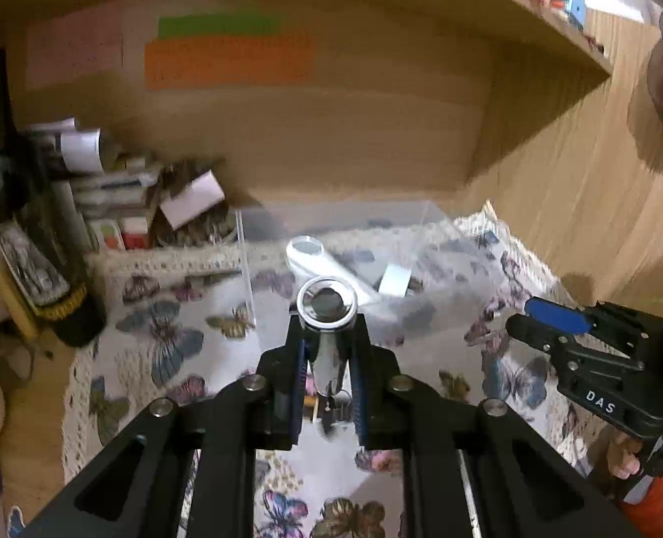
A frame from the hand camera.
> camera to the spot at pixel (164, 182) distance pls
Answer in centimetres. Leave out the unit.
29.3
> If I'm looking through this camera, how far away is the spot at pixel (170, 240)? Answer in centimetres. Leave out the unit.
31.1
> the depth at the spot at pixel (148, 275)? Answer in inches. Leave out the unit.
11.6
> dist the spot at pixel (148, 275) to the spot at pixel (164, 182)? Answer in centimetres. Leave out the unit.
10.5
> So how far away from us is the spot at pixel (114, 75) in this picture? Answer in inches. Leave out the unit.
9.2
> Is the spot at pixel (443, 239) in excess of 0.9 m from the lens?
No
